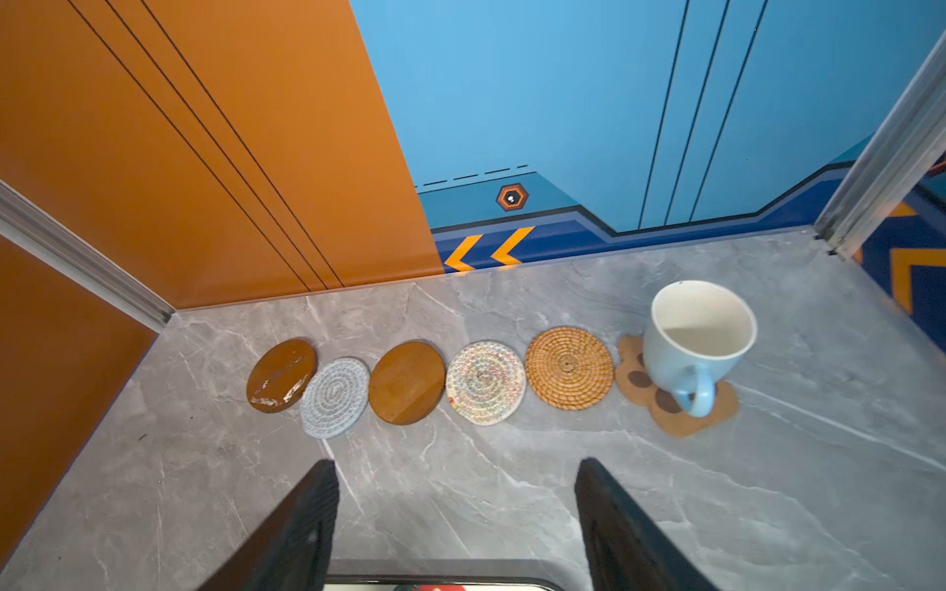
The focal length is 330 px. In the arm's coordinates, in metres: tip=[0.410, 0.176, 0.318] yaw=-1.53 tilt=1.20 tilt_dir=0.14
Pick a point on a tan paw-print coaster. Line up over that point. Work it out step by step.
Tan paw-print coaster: at (635, 384)
Spot straight below the gripper: (533, 558)
Gap right in the picture: about 0.141 m
Gap up in the picture: about 0.147 m
Picture right, in the arm's axes = (cos(yaw), sin(yaw)) = (cos(-1.53), sin(-1.53)) = (0.041, -0.999)
Picture up, in the arm's axes = (-sin(yaw), cos(yaw)) = (0.999, 0.041)
Move = gap right * picture right + gap up * picture up = 0.141 * (0.041, -0.999) + 0.147 * (0.999, 0.041) = (0.153, -0.135) m
Goal = tip + move = (0.410, 0.176) + (0.153, -0.135) = (0.563, 0.041) m
Distance to move = sqrt(0.153^2 + (-0.135)^2) = 0.204 m
Already lined up (within 0.02 m)? 0.204 >= 0.02, so no
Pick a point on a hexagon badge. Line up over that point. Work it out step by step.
Hexagon badge: at (514, 193)
Spot straight below the gripper: (533, 558)
Gap right in the picture: about 0.037 m (measured in the arm's xy plane; from this camera angle, the point appears left of the landing spot)
Gap up in the picture: about 0.385 m
Picture right, in the arm's axes = (cos(yaw), sin(yaw)) = (cos(-1.53), sin(-1.53)) = (0.041, -0.999)
Picture up, in the arm's axes = (-sin(yaw), cos(yaw)) = (0.999, 0.041)
Move = gap right * picture right + gap up * picture up = 0.037 * (0.041, -0.999) + 0.385 * (0.999, 0.041) = (0.386, -0.021) m
Goal = tip + move = (0.410, 0.176) + (0.386, -0.021) = (0.796, 0.155) m
Distance to move = sqrt(0.386^2 + (-0.021)^2) = 0.387 m
Already lined up (within 0.02 m)? 0.387 >= 0.02, so no
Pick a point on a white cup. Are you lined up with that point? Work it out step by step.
White cup: at (701, 331)
Spot straight below the gripper: (533, 558)
Gap right in the picture: about 0.211 m
Gap up in the picture: about 0.178 m
Picture right, in the arm's axes = (cos(yaw), sin(yaw)) = (cos(-1.53), sin(-1.53)) = (0.041, -0.999)
Picture up, in the arm's axes = (-sin(yaw), cos(yaw)) = (0.999, 0.041)
Move = gap right * picture right + gap up * picture up = 0.211 * (0.041, -0.999) + 0.178 * (0.999, 0.041) = (0.186, -0.203) m
Goal = tip + move = (0.410, 0.176) + (0.186, -0.203) = (0.596, -0.027) m
Distance to move = sqrt(0.186^2 + (-0.203)^2) = 0.275 m
Lined up (within 0.02 m)? 0.275 >= 0.02, so no
